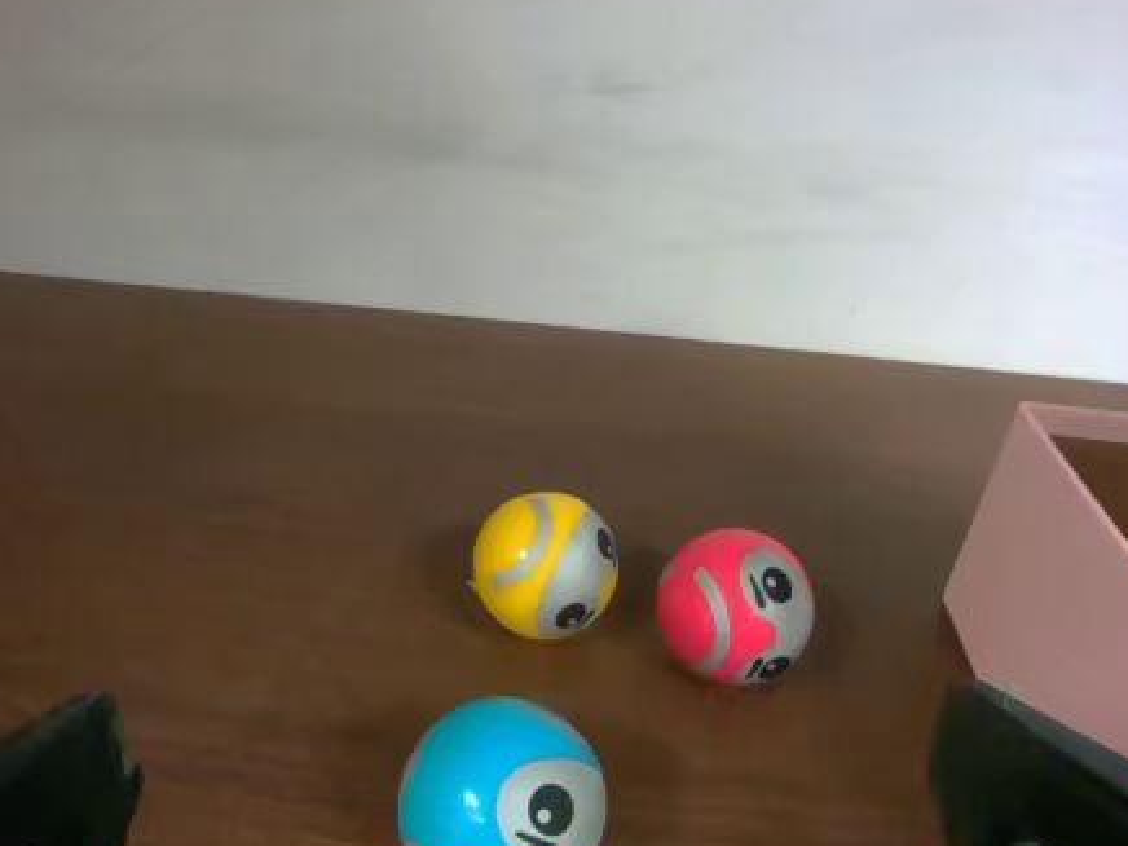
Scanning the photo from top to bottom, which of the yellow ball located at (547, 549) or the blue ball located at (500, 782) would you reach last?
1: the yellow ball
2: the blue ball
Answer: 2
Suppose a depth-based mist overlay is applied to the picture. Which of the yellow ball located at (547, 549) or the blue ball located at (500, 782) would be hidden more by the mist?
1: the yellow ball
2: the blue ball
Answer: 1
